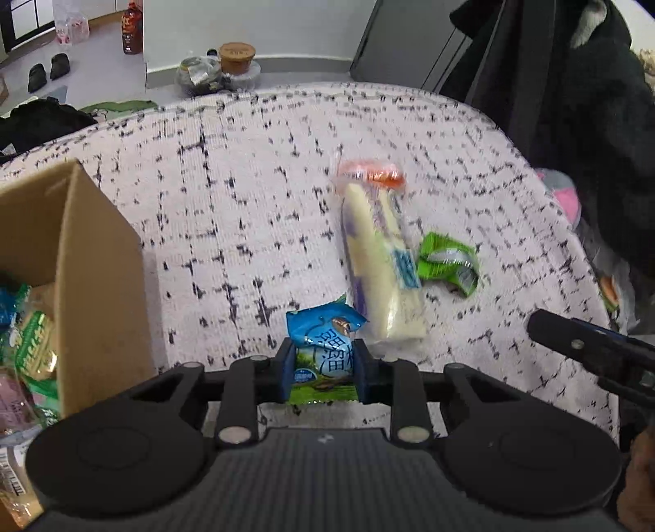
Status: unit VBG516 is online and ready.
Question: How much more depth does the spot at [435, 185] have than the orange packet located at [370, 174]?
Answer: 1.4 in

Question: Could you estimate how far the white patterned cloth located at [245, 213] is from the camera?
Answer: 8.4 in

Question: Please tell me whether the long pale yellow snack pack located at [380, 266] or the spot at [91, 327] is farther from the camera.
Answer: The long pale yellow snack pack located at [380, 266]

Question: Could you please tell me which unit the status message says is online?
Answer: VBG516

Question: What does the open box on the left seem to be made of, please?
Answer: Brown cardboard

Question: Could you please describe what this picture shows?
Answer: A black gripper reaches over a table with a black-and-white patterned cover, where several packaged snacks lie beside an open box of more packets.

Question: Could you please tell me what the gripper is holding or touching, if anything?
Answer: It appears to have a blue and green packet between its jaws.

